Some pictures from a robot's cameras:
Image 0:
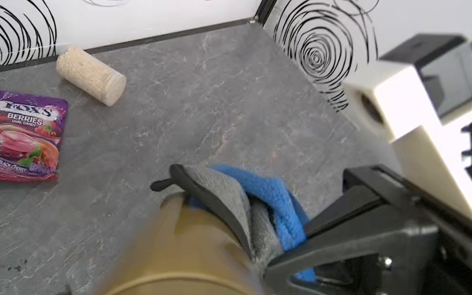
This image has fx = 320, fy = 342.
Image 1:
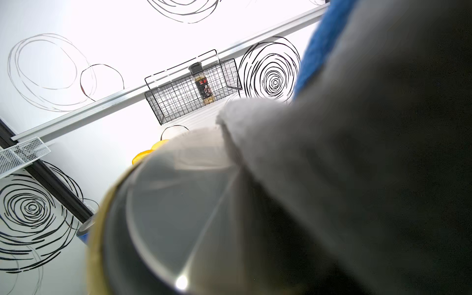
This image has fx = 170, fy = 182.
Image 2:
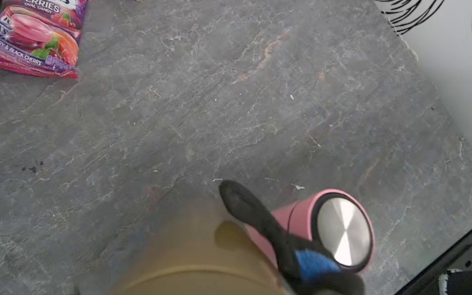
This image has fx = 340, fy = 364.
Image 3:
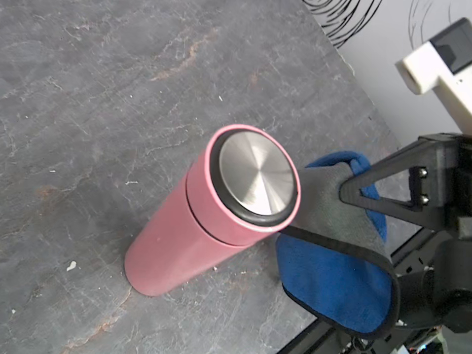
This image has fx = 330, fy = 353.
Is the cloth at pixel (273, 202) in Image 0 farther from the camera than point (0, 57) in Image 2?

No

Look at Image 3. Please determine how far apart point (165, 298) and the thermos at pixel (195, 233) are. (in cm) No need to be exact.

18 cm

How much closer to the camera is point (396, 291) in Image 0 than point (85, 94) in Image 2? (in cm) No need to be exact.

27 cm

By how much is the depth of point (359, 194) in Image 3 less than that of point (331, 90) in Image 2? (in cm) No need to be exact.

33 cm

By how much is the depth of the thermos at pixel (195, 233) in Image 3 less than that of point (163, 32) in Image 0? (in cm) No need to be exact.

58 cm

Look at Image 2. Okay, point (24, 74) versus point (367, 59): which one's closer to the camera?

Point (24, 74)

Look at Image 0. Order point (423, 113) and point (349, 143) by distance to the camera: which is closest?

Point (423, 113)

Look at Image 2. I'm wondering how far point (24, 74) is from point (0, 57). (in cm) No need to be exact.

3 cm

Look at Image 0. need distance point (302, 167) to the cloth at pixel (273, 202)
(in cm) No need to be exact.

52 cm

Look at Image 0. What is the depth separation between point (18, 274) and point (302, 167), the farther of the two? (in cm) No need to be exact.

31 cm

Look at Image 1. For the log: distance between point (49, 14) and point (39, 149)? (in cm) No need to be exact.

35 cm

